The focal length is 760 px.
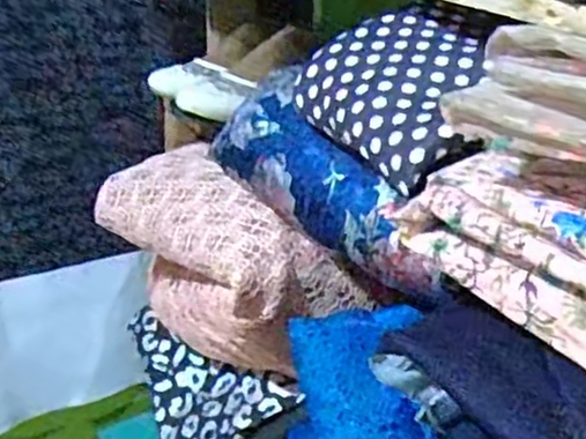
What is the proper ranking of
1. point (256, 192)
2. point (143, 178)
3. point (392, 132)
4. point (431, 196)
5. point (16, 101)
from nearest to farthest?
point (431, 196), point (392, 132), point (256, 192), point (143, 178), point (16, 101)

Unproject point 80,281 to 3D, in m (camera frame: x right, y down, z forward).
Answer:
(-0.305, 0.089, 1.097)

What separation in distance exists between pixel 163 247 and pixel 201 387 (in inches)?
6.65

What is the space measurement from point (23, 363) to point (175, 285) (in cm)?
43.3

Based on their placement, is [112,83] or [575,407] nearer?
[575,407]

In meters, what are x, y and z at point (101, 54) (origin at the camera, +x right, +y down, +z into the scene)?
(-0.237, -0.204, 0.942)

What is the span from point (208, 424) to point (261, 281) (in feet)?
0.618

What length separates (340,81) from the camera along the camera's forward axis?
1.814 feet

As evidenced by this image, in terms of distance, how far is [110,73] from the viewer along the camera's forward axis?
965mm

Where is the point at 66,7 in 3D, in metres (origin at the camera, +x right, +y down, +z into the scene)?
(-0.262, -0.246, 0.885)

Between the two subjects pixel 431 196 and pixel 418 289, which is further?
pixel 418 289

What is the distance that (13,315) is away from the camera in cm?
105.2

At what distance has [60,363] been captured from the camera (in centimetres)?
110.7

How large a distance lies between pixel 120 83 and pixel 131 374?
1.441 feet

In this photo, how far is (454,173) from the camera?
44.3 cm

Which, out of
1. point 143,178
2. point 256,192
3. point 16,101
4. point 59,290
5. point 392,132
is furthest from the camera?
point 59,290

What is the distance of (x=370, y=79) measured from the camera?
1.770ft

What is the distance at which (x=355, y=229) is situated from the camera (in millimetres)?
550

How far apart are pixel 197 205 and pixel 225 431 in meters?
0.211

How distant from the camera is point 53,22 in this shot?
87.4cm

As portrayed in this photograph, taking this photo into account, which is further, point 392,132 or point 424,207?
point 392,132

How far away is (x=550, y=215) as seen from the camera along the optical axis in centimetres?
38.9

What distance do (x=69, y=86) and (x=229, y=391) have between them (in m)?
0.438
